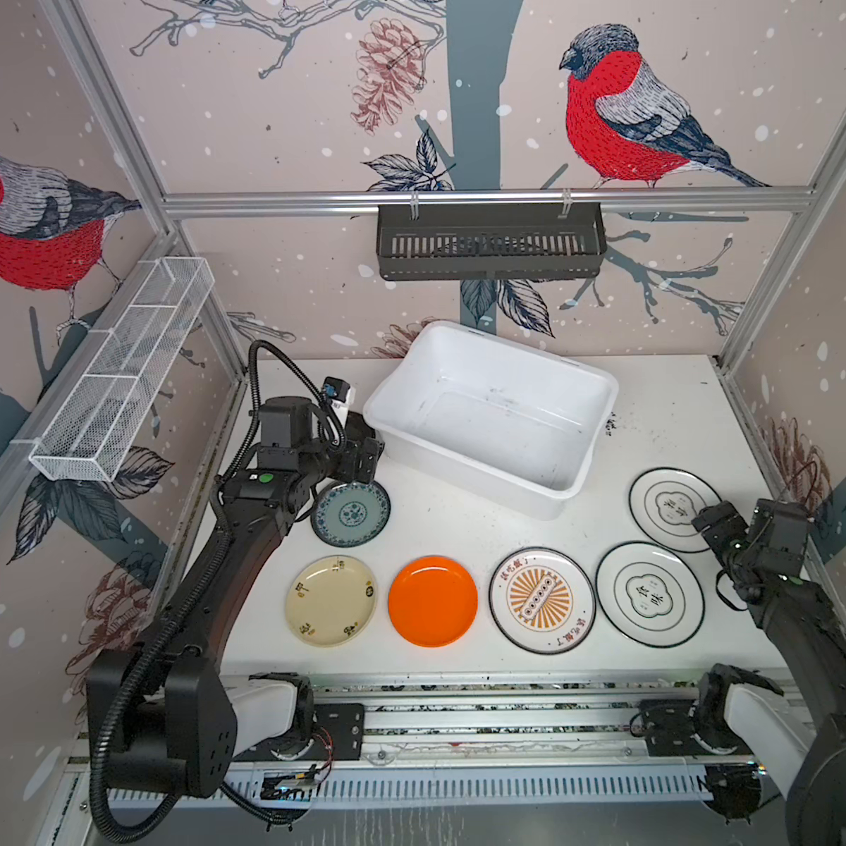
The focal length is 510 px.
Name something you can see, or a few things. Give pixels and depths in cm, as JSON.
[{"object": "white plate orange sunburst", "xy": [541, 597], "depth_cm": 87.0}, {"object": "cream yellow plate", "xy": [332, 596], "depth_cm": 87.6}, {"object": "black hanging wire basket", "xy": [468, 242], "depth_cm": 107.1}, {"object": "white plastic bin", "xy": [511, 421], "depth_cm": 112.8}, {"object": "white wire mesh shelf", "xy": [138, 332], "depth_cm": 85.4}]
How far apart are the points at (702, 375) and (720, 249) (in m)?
0.299
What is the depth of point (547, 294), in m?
1.140
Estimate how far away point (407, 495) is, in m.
1.007
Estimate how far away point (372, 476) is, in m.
0.762
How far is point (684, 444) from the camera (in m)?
1.087
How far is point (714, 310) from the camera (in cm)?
117.0
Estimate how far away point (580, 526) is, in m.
0.962
